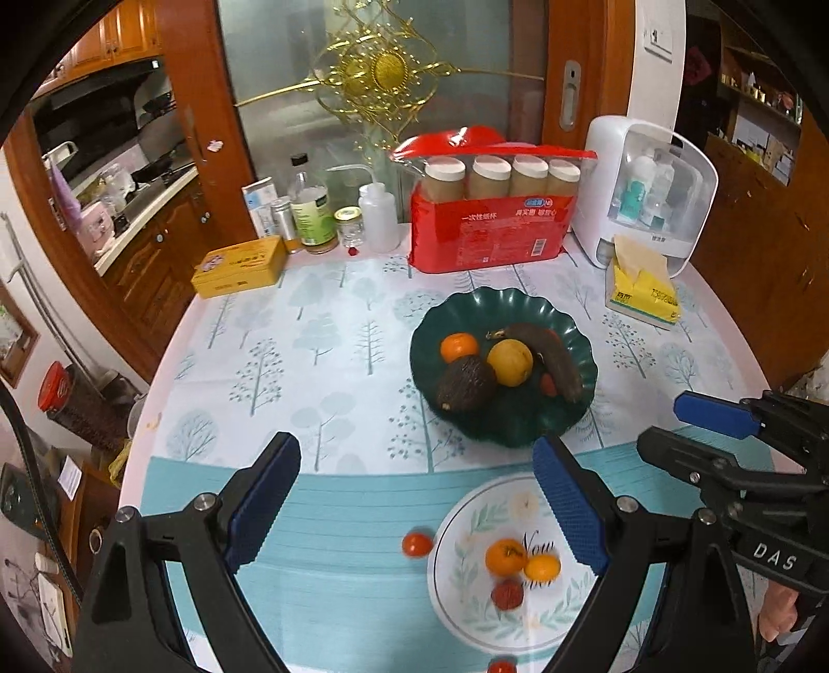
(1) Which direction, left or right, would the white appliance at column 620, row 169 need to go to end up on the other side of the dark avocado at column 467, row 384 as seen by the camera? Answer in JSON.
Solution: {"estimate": "left"}
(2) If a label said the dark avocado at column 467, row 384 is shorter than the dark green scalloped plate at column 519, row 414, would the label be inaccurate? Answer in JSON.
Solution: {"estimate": "no"}
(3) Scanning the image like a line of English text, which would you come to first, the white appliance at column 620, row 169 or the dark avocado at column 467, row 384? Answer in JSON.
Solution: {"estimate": "the dark avocado"}
